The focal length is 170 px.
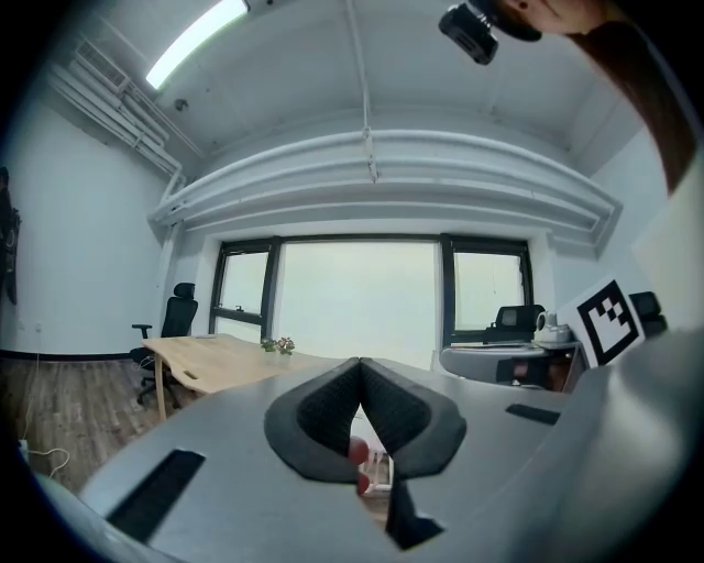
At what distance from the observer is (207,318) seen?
1.61 meters

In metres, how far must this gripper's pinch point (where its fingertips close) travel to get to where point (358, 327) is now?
1.36

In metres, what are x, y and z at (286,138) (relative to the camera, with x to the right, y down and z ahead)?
(-0.762, -1.584, 1.439)

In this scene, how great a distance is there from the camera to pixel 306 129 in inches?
55.77

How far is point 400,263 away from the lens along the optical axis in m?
1.45

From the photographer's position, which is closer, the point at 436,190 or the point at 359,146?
the point at 359,146

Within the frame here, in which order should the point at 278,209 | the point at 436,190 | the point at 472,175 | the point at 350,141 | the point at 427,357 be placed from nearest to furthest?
the point at 350,141 < the point at 472,175 < the point at 436,190 < the point at 427,357 < the point at 278,209

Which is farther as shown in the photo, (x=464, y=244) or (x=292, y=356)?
(x=464, y=244)

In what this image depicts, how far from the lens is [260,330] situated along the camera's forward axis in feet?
5.12

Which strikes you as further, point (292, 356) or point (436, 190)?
point (436, 190)

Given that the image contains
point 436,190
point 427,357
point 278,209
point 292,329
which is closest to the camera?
point 436,190

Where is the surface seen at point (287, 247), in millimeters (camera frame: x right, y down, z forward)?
(-722, -342, 1693)

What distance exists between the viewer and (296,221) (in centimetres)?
133.4

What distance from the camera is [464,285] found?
4.209ft

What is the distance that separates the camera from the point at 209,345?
899 millimetres

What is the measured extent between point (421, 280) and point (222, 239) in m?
2.30

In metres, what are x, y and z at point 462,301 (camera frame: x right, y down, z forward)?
(0.917, 0.189, 1.266)

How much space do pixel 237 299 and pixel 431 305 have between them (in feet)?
6.83

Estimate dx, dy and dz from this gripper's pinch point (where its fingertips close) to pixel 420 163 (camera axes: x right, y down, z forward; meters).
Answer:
(0.405, -0.787, 0.768)

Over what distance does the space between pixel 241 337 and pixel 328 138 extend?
2.02 metres

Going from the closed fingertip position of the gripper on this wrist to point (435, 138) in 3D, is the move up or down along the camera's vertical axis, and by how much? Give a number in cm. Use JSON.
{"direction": "up", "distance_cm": 82.7}

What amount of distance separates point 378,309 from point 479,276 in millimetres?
943

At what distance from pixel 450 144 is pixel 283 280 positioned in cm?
176.0

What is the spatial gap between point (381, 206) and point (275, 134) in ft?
5.44

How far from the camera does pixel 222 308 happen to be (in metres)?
1.69

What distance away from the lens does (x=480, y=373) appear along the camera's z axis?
0.385 feet

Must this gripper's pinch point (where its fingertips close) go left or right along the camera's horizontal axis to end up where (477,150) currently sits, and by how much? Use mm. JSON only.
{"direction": "right", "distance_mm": 694}
